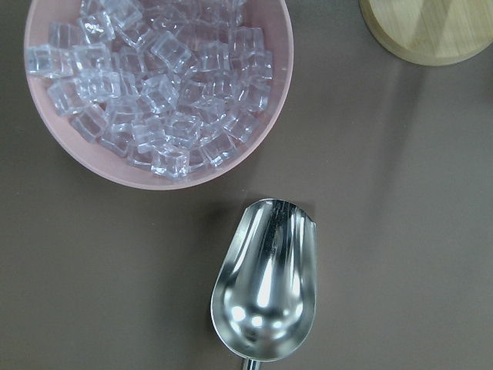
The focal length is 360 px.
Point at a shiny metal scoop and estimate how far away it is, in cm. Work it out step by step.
Location: (263, 304)
Opposite edges: (215, 282), (315, 286)
Size in pixels = √((315 − 215)² + (286 − 282)²) = 100 px
Physical size ≈ 9.4 cm
Depth = focal length × physical size / size in pixels = 360 × 9.4 / 100 = 33.8 cm
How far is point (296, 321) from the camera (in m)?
0.34
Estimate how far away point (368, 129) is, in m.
0.35
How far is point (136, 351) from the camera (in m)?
0.38
